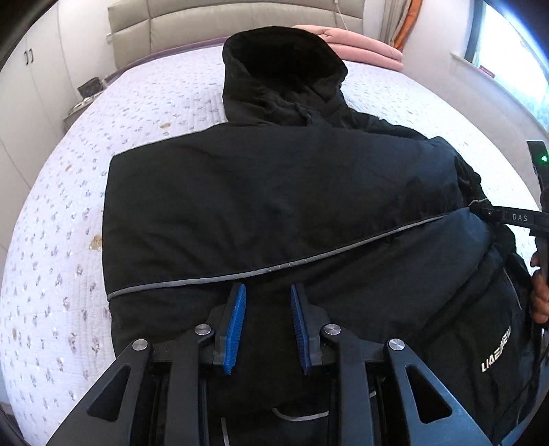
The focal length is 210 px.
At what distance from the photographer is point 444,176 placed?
165 millimetres

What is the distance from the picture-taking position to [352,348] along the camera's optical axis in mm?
62

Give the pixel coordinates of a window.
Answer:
(515, 51)

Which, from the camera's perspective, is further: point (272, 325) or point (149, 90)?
point (149, 90)

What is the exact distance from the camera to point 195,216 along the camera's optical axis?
5.08 inches

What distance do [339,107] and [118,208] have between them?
11.82 inches

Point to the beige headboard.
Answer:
(205, 20)

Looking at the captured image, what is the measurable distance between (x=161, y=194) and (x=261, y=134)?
91 millimetres

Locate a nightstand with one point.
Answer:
(73,118)

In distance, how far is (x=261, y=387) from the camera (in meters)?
0.093

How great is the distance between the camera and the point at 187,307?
0.109m

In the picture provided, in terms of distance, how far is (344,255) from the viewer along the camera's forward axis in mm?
129

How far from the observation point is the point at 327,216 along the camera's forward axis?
13.3cm

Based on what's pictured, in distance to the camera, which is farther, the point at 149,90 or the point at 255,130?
the point at 149,90

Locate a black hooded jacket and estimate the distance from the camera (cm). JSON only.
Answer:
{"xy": [274, 191], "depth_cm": 13.7}

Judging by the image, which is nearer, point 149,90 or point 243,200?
point 243,200

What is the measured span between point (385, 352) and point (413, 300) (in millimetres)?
79

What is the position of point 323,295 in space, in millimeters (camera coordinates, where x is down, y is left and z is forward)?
(37, -32, 120)

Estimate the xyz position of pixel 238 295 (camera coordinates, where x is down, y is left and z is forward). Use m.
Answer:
(0.030, 0.016, 0.099)

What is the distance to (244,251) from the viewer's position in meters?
0.123

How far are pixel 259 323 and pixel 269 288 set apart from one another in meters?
0.021
